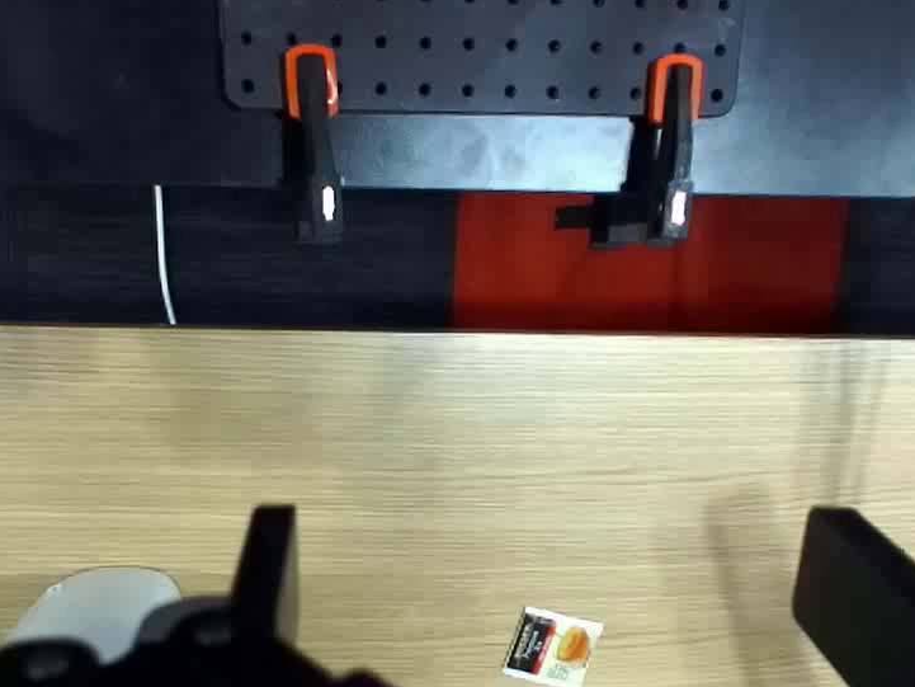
Before I pick it up, is the sachet wider than 5 centimeters? -> Yes.
How far into the scene is the sachet, counting from the camera? A rough figure will do. -> The sachet sits about 72 centimeters away.
